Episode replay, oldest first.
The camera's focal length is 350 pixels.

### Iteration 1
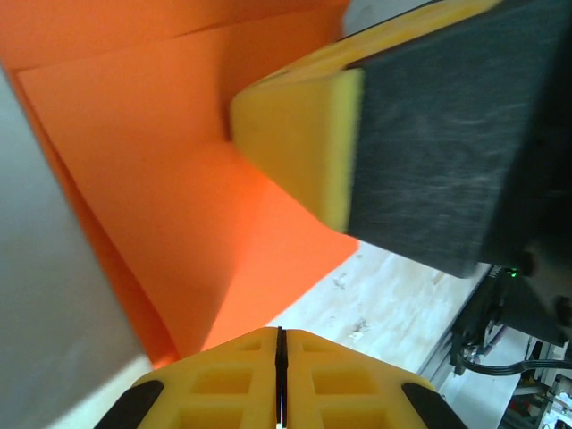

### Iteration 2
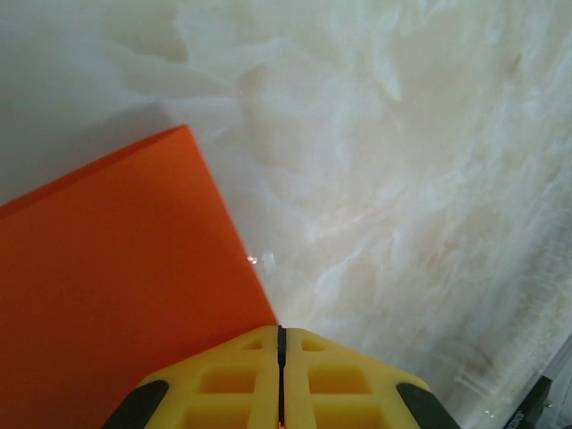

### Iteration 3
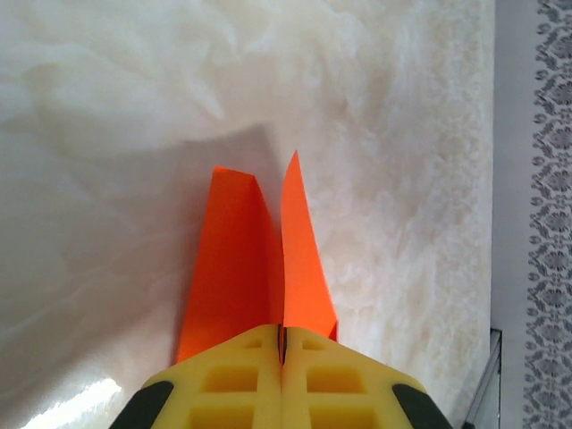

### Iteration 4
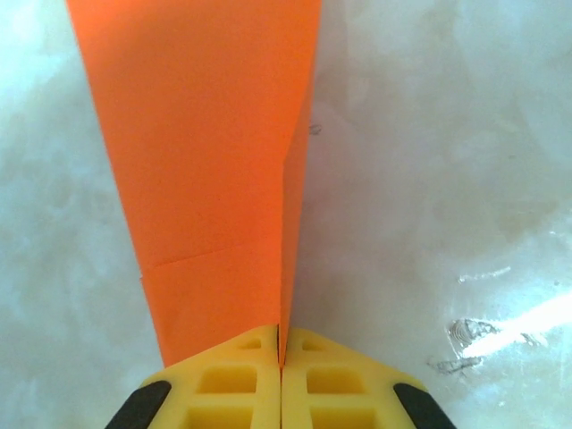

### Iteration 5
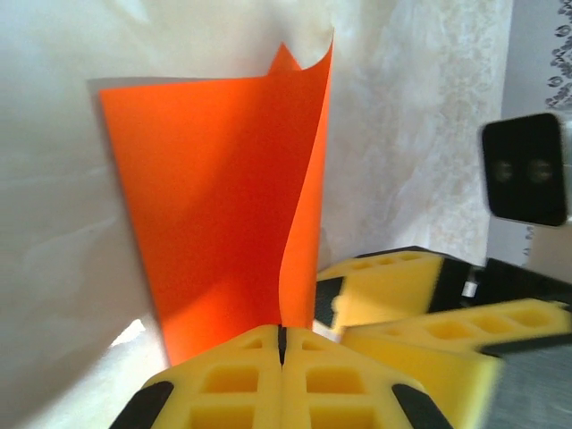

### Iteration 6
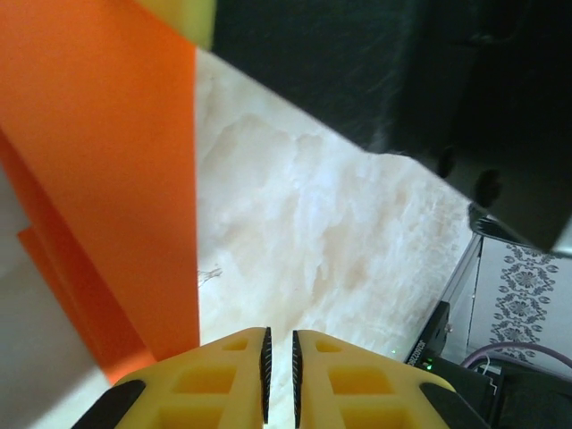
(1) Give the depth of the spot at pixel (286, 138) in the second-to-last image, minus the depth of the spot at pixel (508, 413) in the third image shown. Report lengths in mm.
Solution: -485
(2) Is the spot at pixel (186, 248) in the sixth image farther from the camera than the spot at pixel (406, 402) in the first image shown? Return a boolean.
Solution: true
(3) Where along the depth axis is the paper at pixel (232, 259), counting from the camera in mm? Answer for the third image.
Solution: 124
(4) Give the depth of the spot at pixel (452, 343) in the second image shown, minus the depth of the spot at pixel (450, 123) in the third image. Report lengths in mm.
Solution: -121
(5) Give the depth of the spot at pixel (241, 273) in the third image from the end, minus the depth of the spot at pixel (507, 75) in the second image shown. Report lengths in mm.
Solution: -44
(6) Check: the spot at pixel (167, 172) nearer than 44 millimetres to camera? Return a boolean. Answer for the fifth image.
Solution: false
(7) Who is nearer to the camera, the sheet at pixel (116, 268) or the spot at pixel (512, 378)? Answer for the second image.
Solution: sheet at pixel (116, 268)
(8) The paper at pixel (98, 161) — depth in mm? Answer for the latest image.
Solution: 79
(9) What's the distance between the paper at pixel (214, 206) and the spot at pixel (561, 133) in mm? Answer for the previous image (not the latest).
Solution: 120
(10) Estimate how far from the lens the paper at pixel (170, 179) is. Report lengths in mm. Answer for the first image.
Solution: 88
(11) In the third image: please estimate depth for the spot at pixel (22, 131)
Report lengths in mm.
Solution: 79
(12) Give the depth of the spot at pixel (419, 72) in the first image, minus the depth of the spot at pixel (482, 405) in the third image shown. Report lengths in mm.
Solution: -433
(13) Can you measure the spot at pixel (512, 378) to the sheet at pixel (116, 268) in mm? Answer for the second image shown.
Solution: 389
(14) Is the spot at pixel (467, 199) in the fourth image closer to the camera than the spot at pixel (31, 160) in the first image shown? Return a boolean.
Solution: false
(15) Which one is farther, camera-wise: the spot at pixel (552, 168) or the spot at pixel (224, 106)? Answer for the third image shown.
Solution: spot at pixel (552, 168)
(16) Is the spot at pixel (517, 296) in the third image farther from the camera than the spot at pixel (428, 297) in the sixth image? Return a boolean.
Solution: true
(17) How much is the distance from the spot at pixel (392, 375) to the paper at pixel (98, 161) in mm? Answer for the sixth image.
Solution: 77
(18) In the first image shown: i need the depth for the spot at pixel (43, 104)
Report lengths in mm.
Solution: 66
